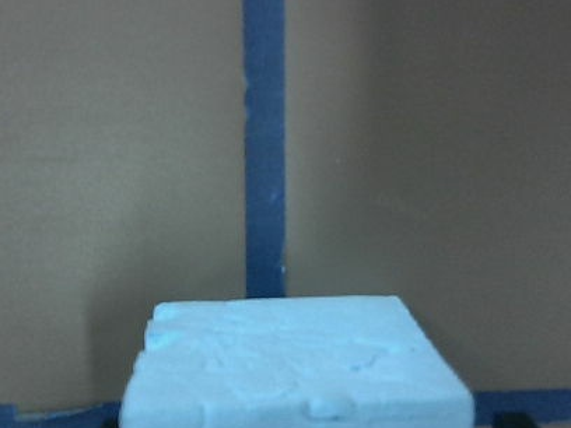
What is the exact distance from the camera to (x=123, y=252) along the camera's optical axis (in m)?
0.161

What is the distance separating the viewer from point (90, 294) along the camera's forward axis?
0.163 m

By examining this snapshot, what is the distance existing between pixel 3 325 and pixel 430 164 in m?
0.115

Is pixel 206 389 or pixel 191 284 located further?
pixel 191 284

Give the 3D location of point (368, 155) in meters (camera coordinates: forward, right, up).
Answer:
(0.162, 0.021, 0.014)

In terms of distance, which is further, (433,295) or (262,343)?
(433,295)

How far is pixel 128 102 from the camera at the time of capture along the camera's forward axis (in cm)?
15.5

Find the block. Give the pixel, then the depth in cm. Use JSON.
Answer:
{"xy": [293, 417], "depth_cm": 10.9}

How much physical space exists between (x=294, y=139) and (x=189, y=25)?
3.7cm

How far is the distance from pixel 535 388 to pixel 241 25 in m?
0.121

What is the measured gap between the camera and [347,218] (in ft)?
0.538

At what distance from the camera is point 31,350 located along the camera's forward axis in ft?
0.538

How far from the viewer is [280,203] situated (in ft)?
0.531

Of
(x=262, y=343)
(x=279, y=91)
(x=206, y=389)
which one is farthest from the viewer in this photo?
(x=279, y=91)

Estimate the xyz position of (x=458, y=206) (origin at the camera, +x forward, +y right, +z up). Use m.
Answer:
(0.166, 0.044, 0.002)

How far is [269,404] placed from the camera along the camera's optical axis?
10.9 centimetres

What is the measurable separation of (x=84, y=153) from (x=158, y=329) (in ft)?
0.155

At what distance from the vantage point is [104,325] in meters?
0.164
